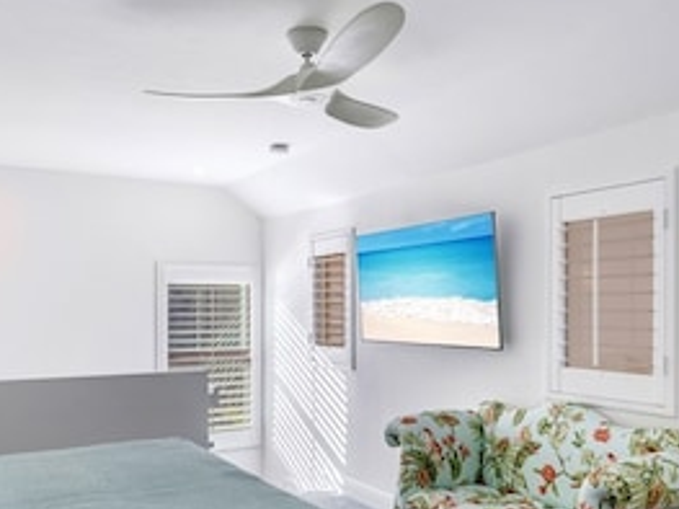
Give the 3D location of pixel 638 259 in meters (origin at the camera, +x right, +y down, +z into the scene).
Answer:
(1.41, 0.04, 3.42)

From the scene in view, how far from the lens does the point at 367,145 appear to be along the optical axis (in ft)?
15.0

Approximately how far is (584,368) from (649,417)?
0.41 metres

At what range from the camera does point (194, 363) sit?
594 cm

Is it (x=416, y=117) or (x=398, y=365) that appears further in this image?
(x=398, y=365)

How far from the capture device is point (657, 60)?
3049 millimetres

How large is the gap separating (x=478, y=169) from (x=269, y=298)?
2.62 m

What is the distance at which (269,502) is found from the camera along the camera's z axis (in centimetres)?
243

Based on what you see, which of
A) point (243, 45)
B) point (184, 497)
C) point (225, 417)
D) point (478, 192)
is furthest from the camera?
point (225, 417)

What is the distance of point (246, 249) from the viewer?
627 cm

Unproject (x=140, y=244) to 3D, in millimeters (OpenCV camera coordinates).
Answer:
(-1719, -74, 5672)

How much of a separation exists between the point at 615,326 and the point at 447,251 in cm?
115

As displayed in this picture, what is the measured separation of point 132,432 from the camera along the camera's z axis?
472cm

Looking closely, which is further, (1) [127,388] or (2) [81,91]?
(1) [127,388]

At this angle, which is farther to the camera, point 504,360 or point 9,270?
point 9,270

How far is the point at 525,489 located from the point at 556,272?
116 cm

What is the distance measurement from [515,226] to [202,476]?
232 centimetres

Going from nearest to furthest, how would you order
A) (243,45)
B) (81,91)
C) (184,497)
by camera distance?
(184,497)
(243,45)
(81,91)

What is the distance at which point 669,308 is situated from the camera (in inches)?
128

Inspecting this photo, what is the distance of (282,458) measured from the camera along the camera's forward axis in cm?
603

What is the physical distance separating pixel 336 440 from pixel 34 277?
272 cm

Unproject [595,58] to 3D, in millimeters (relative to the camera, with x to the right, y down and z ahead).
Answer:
(1089, -841, 3157)

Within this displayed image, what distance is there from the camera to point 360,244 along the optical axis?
5003mm
